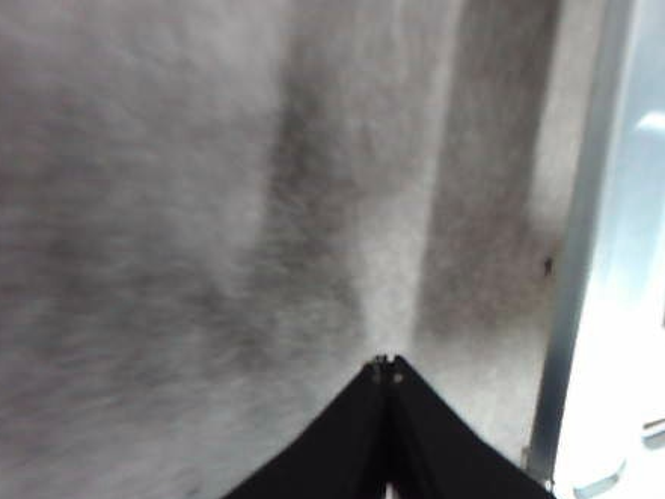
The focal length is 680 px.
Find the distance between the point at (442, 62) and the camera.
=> Around 14.9 centimetres.
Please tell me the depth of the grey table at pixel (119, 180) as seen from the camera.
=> That's 11.7 centimetres.
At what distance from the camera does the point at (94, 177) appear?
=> Depth: 11.4 centimetres.
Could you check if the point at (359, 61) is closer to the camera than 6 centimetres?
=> no
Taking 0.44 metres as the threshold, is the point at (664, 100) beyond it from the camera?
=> no
